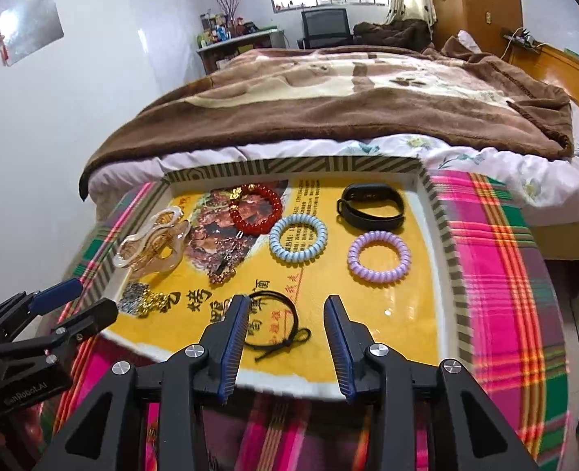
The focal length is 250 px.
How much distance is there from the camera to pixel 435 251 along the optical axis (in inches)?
7.65

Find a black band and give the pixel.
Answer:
(370, 211)

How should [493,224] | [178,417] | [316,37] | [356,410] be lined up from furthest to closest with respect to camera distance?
[316,37]
[493,224]
[356,410]
[178,417]

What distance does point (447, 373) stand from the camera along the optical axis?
0.060m

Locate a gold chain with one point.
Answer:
[151, 303]

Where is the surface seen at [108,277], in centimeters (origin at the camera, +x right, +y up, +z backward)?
(-19.6, -4.5, -21.9)

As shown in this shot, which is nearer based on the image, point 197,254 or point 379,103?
point 197,254

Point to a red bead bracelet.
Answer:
[256,209]

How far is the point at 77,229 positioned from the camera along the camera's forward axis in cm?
99.4

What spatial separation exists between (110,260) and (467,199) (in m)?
0.405

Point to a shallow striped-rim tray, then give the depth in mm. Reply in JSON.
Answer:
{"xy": [445, 235], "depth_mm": 176}

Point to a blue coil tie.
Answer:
(298, 239)

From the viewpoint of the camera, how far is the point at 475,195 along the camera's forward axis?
0.235 metres

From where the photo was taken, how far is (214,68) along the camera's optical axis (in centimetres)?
196.5

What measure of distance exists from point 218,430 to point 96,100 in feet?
5.395

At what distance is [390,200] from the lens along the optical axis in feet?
0.808

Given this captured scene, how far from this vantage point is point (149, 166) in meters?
0.505

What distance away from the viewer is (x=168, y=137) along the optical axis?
550 mm

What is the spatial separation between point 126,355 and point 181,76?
2204 mm

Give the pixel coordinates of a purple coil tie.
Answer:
(379, 258)

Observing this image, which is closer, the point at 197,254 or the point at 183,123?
the point at 197,254

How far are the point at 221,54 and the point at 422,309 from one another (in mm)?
2628

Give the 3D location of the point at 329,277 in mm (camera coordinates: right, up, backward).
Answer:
(32, -33, -199)
